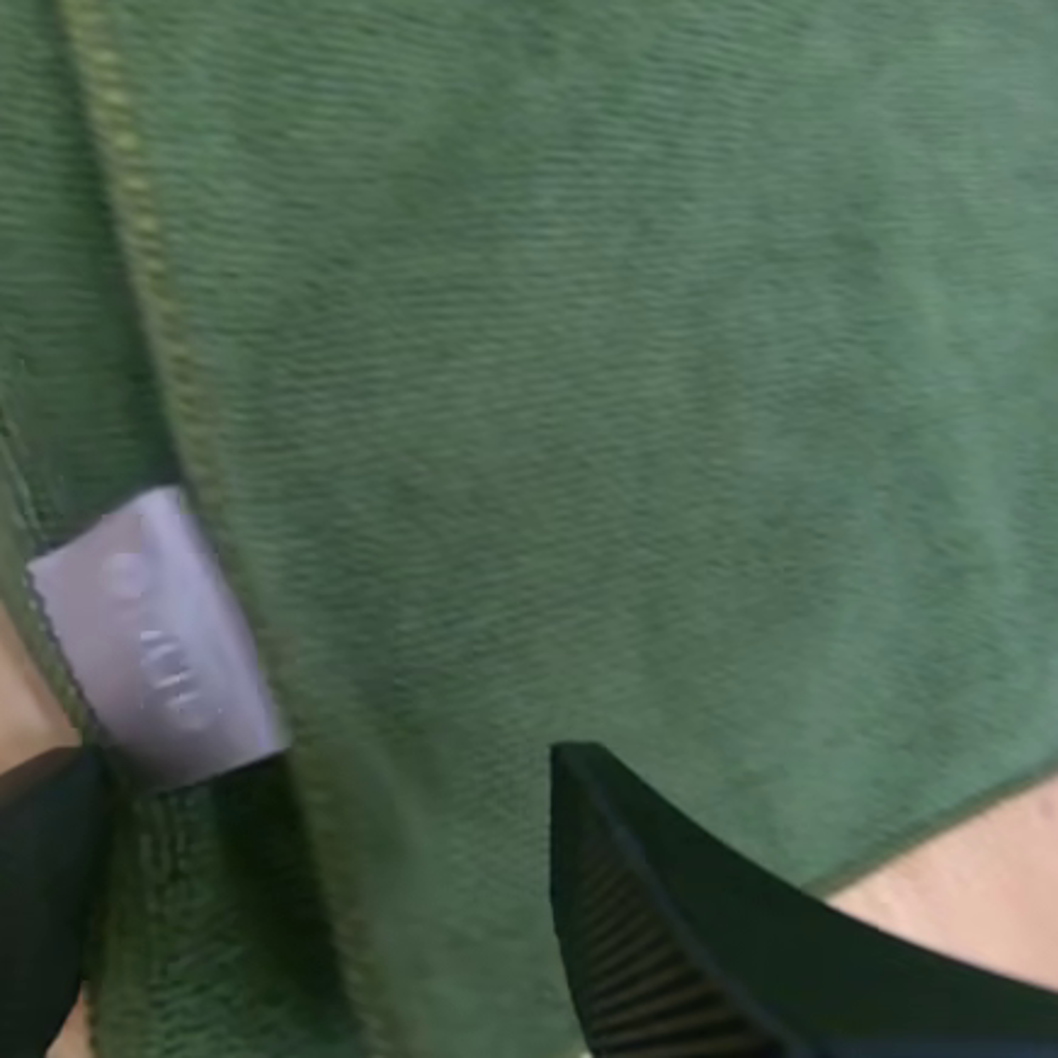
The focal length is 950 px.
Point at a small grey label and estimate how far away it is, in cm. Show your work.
Location: (161, 639)
Endpoints: (96, 522), (219, 773)
Size in the image = sqrt((219 - 96)^2 + (773 - 522)^2) = 280 px
Actual size ≈ 3.6 cm
Distance = focal length * actual size / size in the image = 950 * 3.6 / 280 = 12.2 cm
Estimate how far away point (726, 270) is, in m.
0.178
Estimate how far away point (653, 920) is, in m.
0.074
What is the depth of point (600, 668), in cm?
15.5
